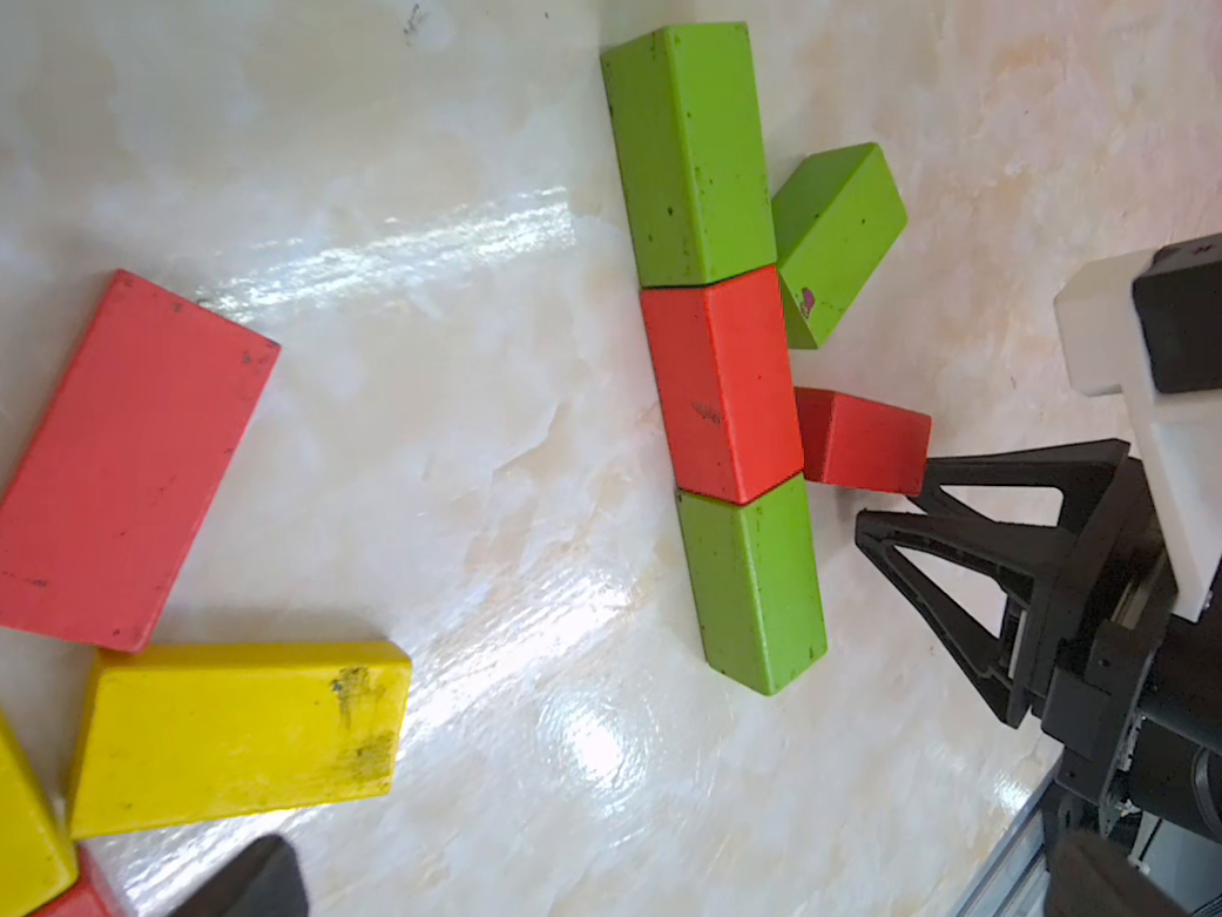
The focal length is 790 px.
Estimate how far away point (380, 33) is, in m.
0.18
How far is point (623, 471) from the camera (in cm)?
23.4
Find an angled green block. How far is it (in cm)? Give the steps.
Pixel: (841, 216)
Edges: (827, 153), (852, 304)
Size in pixels = √((852 - 827)² + (304 - 153)²) = 153 px
Actual size ≈ 4.9 cm
Distance = focal length · actual size / size in pixels = 790 · 4.9 / 153 = 25.3 cm
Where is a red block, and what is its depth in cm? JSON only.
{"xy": [74, 568], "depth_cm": 14.0}
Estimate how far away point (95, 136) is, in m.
0.15
